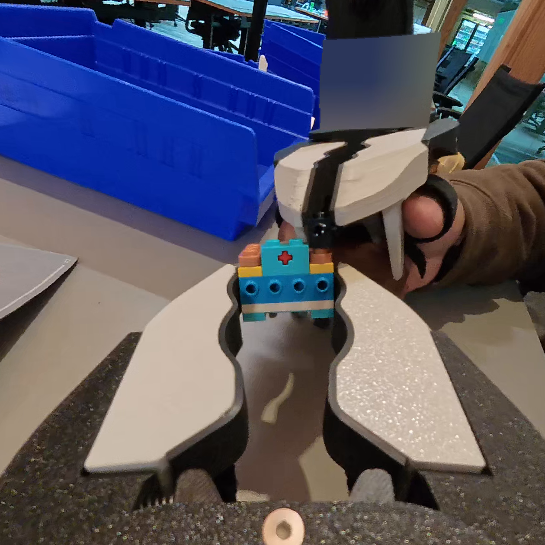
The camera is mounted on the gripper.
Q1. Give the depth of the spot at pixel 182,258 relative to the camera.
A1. About 287 millimetres from the camera.

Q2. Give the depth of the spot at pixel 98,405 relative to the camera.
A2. About 73 millimetres from the camera.

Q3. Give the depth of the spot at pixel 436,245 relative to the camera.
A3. About 240 millimetres from the camera.

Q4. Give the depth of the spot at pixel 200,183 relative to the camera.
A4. About 289 millimetres from the camera.

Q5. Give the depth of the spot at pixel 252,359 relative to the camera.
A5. About 223 millimetres from the camera.

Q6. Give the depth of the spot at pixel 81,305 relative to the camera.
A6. About 226 millimetres from the camera.

